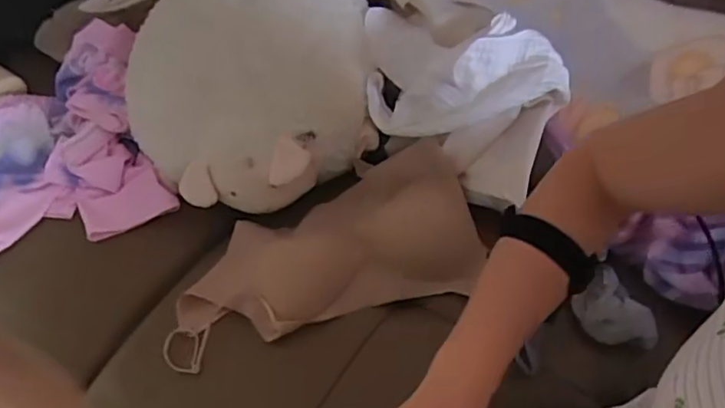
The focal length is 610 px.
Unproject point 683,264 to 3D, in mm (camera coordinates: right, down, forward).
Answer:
(327, 61, 603)

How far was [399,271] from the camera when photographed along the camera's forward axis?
2.286 ft

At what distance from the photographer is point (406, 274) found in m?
0.695

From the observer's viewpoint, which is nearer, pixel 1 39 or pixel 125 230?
pixel 125 230

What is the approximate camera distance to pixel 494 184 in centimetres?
67.7

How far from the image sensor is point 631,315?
611 mm

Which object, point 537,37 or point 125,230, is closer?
point 537,37

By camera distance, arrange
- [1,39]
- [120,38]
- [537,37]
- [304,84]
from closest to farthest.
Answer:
[537,37] < [304,84] < [120,38] < [1,39]

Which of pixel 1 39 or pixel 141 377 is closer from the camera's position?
pixel 141 377

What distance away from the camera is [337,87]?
77.5 centimetres

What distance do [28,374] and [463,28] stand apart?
0.913m

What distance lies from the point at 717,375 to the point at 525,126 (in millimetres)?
464

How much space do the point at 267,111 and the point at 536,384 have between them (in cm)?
46.0

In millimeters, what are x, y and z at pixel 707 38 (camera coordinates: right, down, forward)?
(378, -181, 650)

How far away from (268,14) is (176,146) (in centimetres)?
21.7

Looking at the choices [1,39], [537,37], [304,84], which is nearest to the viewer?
[537,37]

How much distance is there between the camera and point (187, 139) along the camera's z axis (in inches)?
31.90

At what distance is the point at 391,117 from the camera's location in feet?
2.497

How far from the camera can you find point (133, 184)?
2.675 ft

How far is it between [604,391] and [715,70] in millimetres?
361

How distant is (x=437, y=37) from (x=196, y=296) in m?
0.407

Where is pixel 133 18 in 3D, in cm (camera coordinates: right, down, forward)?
(-34.4, -28.0, 94.6)

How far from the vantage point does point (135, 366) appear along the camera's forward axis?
0.711 metres
